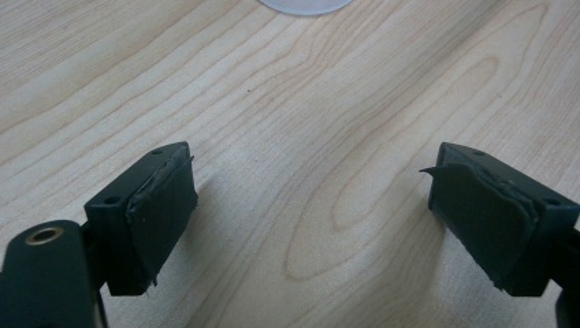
The spot at x=261, y=258 vs the spot at x=553, y=219: is the first one nearer the camera? True or false? false
Ranking the spot at x=352, y=220 and the spot at x=398, y=74 by distance from the camera, which comes out farther? the spot at x=398, y=74
How far apart, point to point, are the spot at x=553, y=219 and the spot at x=249, y=286? 7.6 centimeters
Measure how far the spot at x=398, y=74 and the spot at x=352, y=220 are from each other. 6.7 centimeters
Which of the two, the spot at x=249, y=286 or the spot at x=301, y=110, is further from the camera? the spot at x=301, y=110
Tell me if the spot at x=130, y=207 is beyond 10 centimeters from the camera. True or false? false
I'd like to know the distance between the spot at x=130, y=207 and the spot at x=261, y=258. 4.5 centimeters
